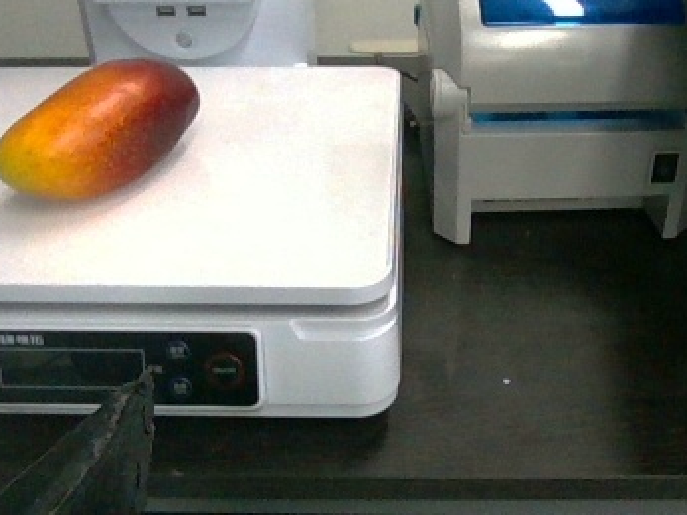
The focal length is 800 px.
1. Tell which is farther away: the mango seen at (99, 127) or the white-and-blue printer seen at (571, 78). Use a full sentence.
Between the mango seen at (99, 127) and the white-and-blue printer seen at (571, 78), the greater distance from the camera belongs to the white-and-blue printer.
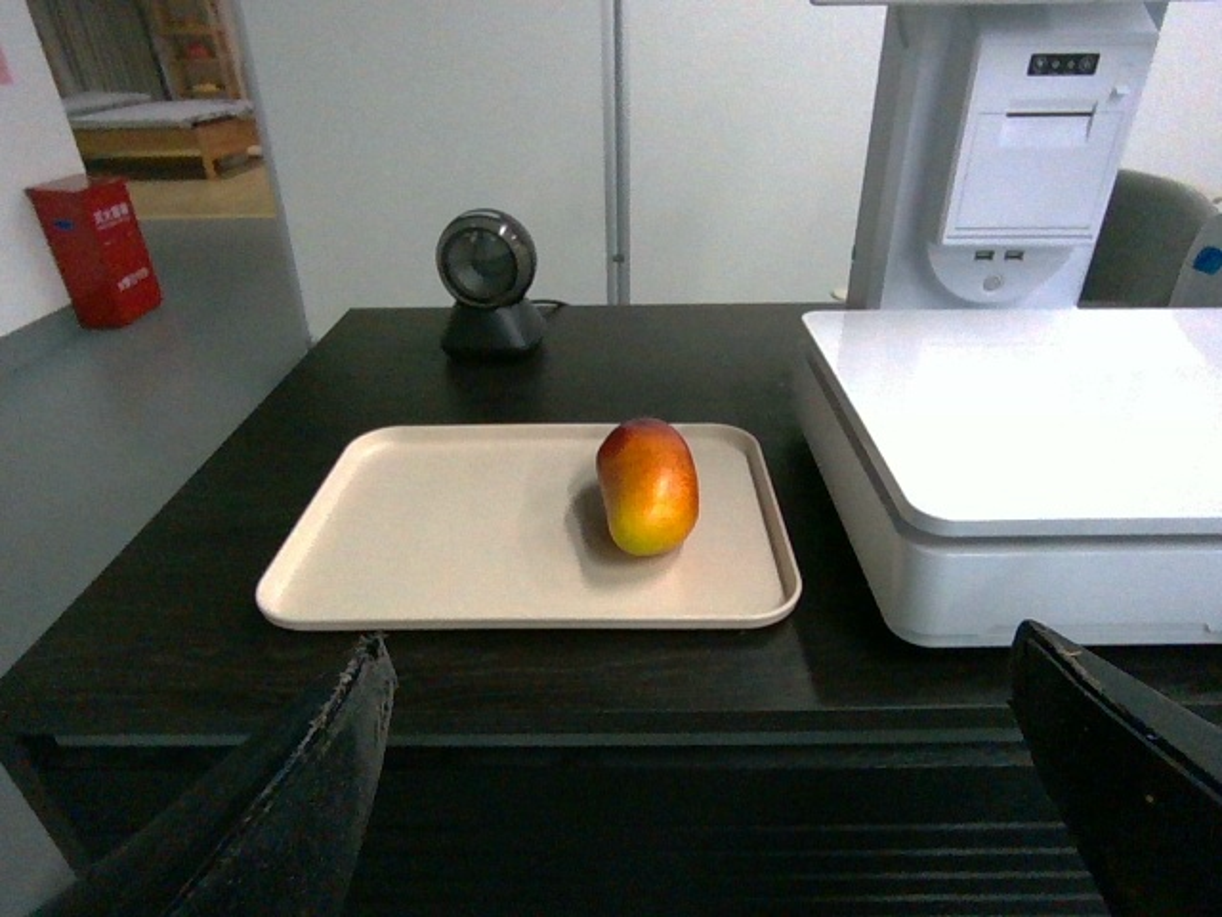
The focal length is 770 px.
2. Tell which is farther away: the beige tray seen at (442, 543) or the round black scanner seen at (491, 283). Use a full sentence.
Between the beige tray seen at (442, 543) and the round black scanner seen at (491, 283), the greater distance from the camera belongs to the round black scanner.
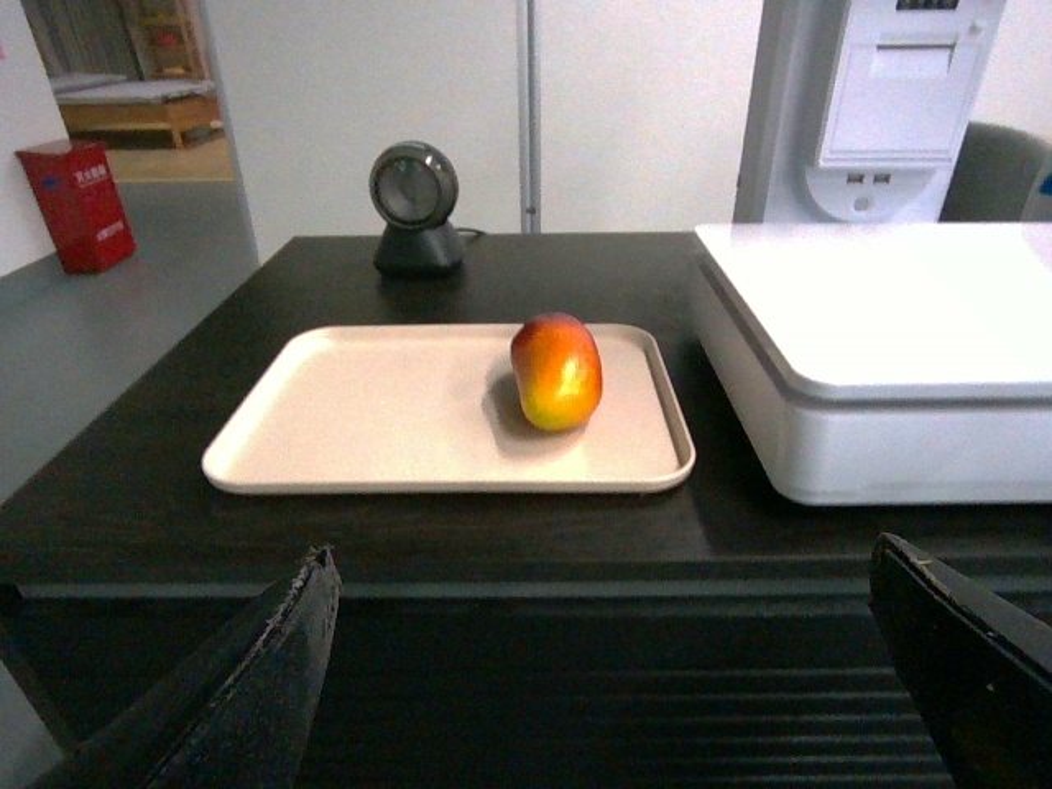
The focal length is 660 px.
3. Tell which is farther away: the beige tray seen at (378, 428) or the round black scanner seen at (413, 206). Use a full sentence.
Between the beige tray seen at (378, 428) and the round black scanner seen at (413, 206), the greater distance from the camera belongs to the round black scanner.
